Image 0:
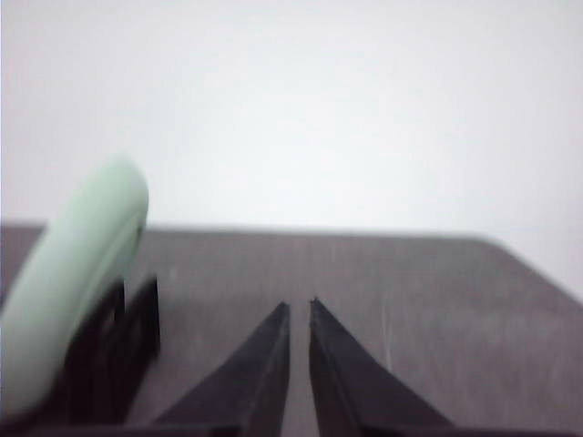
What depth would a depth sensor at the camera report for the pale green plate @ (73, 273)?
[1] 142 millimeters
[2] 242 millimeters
[2] 242 millimeters
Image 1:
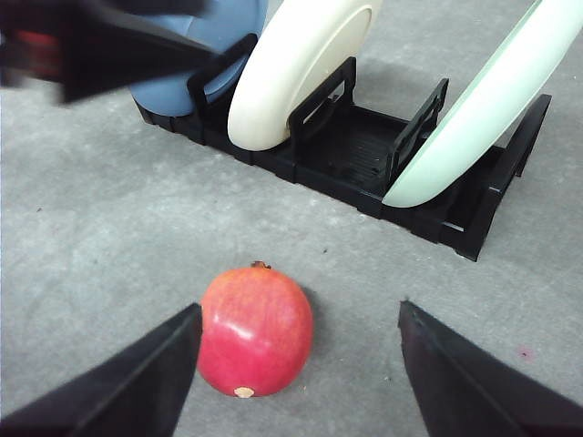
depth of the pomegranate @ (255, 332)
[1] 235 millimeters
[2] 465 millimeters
[1] 235 millimeters
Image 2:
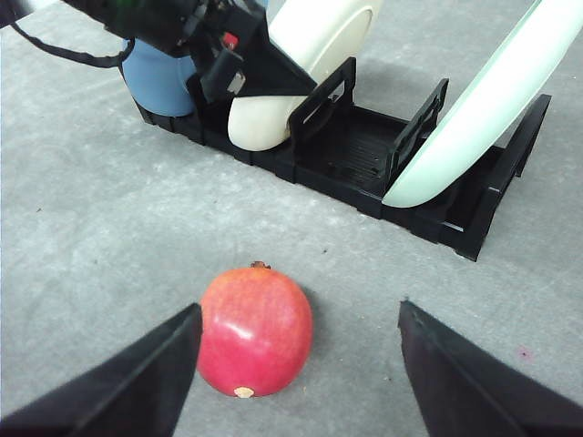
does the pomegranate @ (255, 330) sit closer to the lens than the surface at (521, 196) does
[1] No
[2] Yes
[2] Yes
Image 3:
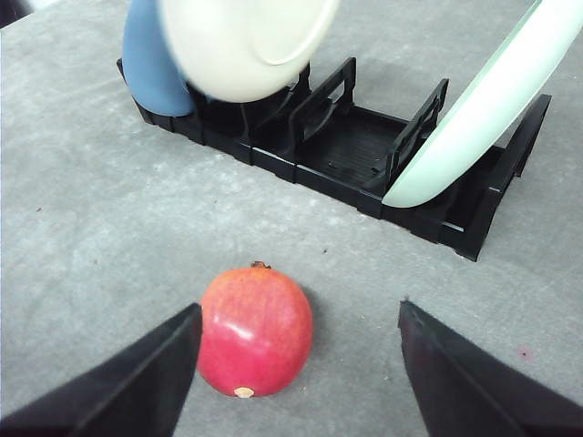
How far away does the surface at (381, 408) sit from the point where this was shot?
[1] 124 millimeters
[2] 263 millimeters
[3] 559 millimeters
[2] 263 millimeters
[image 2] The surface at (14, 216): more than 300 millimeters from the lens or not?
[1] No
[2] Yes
[2] Yes
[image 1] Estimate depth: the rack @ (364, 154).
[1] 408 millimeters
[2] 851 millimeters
[1] 408 millimeters
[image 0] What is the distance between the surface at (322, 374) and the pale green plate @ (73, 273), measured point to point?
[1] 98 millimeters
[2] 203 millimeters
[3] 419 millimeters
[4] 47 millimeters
[2] 203 millimeters
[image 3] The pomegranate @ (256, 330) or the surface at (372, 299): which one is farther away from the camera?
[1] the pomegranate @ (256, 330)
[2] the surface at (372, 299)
[2] the surface at (372, 299)
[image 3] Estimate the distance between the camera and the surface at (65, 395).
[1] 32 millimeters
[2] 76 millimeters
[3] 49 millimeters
[2] 76 millimeters
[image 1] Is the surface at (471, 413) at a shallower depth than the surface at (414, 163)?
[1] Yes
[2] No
[1] Yes
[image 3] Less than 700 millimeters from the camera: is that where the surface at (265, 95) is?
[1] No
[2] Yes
[2] Yes
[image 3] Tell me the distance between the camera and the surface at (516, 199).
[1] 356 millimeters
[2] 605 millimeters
[1] 356 millimeters
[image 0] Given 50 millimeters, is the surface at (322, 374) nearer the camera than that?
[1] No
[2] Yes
[1] No
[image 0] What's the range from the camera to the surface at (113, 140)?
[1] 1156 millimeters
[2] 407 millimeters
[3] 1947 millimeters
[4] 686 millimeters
[4] 686 millimeters
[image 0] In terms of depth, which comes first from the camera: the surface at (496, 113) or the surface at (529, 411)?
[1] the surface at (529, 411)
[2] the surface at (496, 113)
[1] the surface at (529, 411)
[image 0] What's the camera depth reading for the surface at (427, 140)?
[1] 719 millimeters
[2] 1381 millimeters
[1] 719 millimeters
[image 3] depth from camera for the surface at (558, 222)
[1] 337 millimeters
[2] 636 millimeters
[1] 337 millimeters
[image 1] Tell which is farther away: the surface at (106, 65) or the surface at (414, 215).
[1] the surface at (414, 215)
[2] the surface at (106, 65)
[1] the surface at (414, 215)
